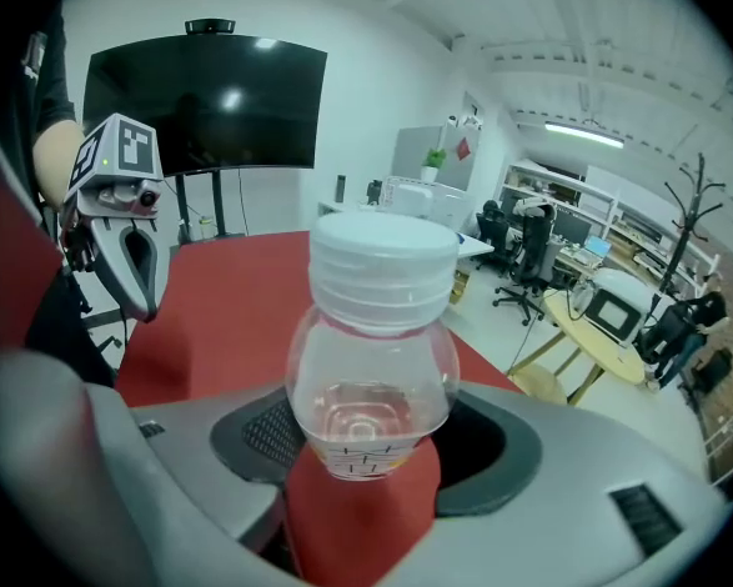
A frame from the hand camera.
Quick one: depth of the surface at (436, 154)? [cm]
About 85.1 cm.
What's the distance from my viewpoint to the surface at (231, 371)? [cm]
About 23.3 cm.
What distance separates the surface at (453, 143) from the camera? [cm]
About 112.0 cm.
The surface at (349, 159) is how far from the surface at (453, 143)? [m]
About 0.845 m.
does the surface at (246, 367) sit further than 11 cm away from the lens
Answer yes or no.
Yes.
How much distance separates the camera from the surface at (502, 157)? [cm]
About 236.3 cm.
